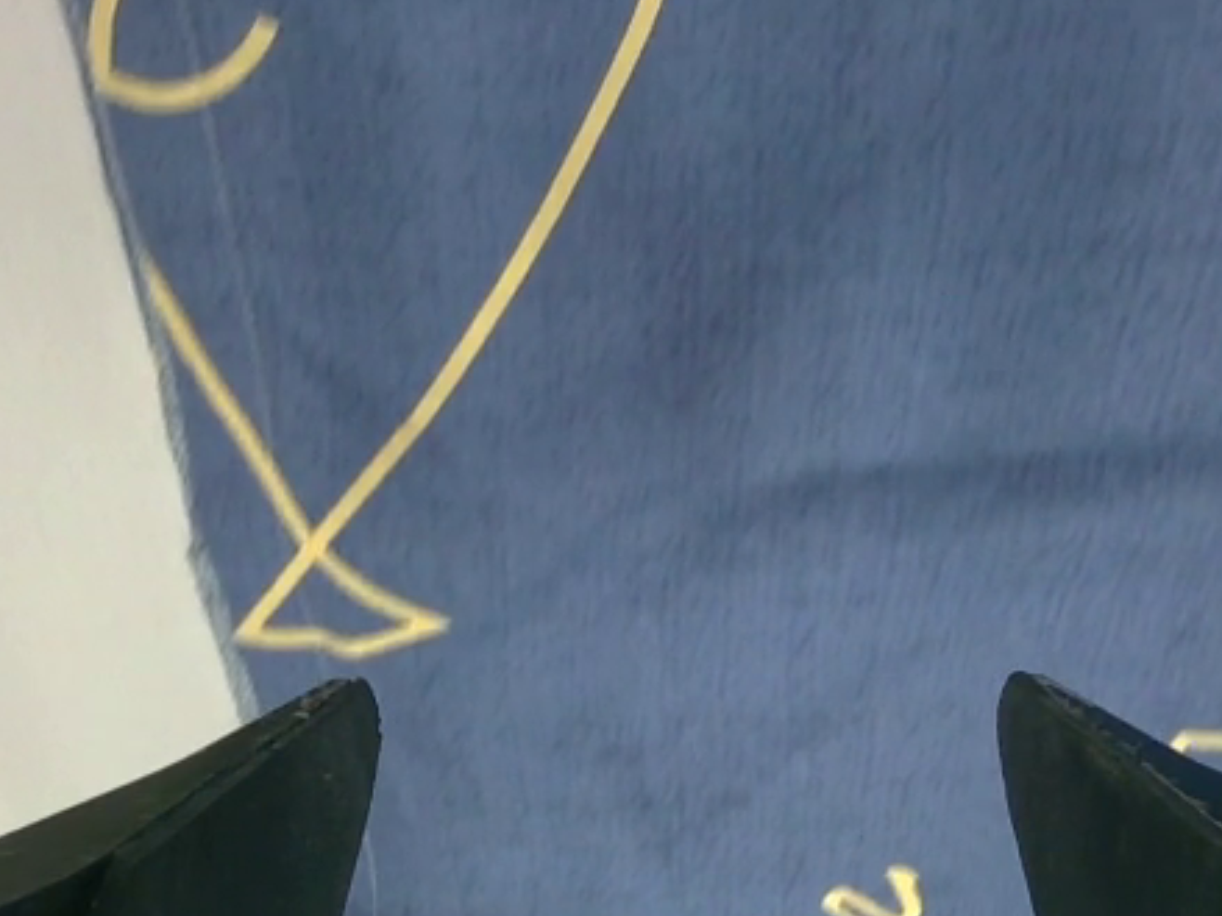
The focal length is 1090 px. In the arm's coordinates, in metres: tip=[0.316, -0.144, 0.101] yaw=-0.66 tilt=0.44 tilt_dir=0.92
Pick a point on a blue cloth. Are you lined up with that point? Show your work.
Blue cloth: at (1042, 282)
Spot straight below the gripper: (690, 491)
Gap right in the image ≈ 0.067 m
Gap up in the image ≈ 0.042 m
Image right, in the arm's axes = (cos(yaw), sin(yaw)) = (cos(-0.66), sin(-0.66)) = (0.790, -0.613)
Image up, in the arm's axes = (-sin(yaw), cos(yaw)) = (0.613, 0.790)
Move = gap right · image right + gap up · image up = 0.067 · (0.790, -0.613) + 0.042 · (0.613, 0.790) = (0.079, -0.008) m
Target = tip + move = (0.316, -0.144) + (0.079, -0.008) = (0.395, -0.152) m
Distance to move = √(0.079² + (-0.008)²) = 0.079 m
Lined up (within 0.02 m)? 0.079 ≥ 0.02, so no
